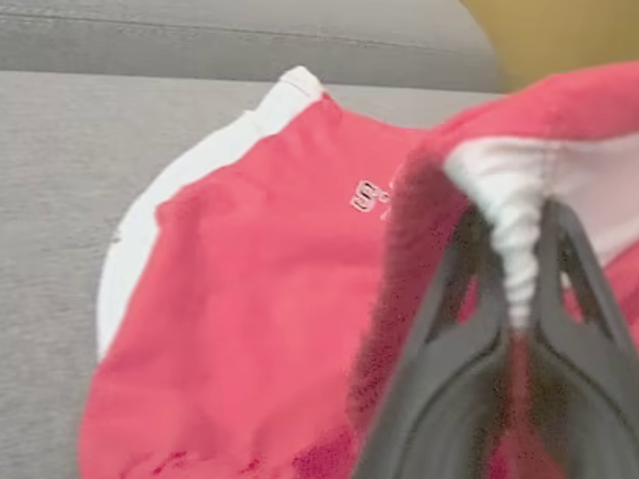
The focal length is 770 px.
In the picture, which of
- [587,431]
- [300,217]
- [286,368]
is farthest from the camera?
[300,217]

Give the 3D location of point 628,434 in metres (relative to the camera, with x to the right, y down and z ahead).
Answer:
(0.027, 0.018, 0.065)

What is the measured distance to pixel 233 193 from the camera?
312 mm

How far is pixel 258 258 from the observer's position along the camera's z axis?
0.286 metres

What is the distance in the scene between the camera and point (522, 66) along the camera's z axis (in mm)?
746

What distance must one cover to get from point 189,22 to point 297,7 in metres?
0.090

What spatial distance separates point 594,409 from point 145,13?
1.710ft

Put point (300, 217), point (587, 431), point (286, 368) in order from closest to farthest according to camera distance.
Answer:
point (587, 431)
point (286, 368)
point (300, 217)

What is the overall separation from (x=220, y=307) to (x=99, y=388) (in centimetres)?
5.2

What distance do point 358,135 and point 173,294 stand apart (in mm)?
156

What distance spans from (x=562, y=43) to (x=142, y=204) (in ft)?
1.750

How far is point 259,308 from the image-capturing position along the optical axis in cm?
26.7

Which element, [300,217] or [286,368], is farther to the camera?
[300,217]

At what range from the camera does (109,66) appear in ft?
1.750

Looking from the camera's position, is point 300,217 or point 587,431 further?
point 300,217

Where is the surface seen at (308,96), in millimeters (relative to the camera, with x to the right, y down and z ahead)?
(-5, -72, 397)

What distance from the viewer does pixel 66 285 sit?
10.55 inches

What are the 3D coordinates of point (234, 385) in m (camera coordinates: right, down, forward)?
(-0.023, 0.042, 0.239)

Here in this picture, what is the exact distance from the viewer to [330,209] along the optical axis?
0.322 meters

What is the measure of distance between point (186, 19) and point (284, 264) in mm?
324

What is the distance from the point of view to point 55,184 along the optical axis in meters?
0.308

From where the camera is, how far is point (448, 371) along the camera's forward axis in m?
0.076
